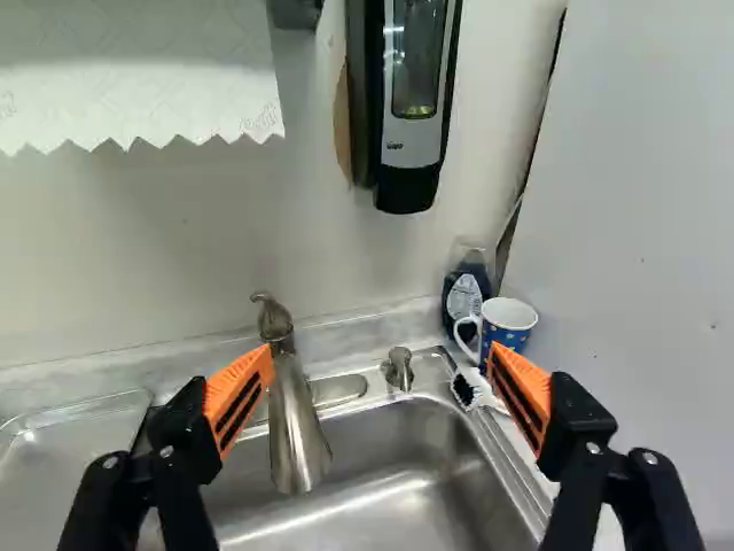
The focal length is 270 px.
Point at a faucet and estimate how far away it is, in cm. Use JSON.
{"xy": [299, 447], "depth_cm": 22.8}
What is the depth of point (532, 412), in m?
0.128
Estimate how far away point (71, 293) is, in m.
0.391
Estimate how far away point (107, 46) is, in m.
0.155
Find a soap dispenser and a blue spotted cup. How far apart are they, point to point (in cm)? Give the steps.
Soap dispenser: at (401, 40), depth ≈ 27.2 cm
Blue spotted cup: at (508, 320), depth ≈ 44.4 cm
Offset in the image plane ≈ 35.7 cm
Depth offset = 44.4 - 27.2 = 17.2 cm
Distance = sqrt(offset in the image plane^2 + depth offset^2) = sqrt(35.7^2 + 17.2^2) = 39.6 cm
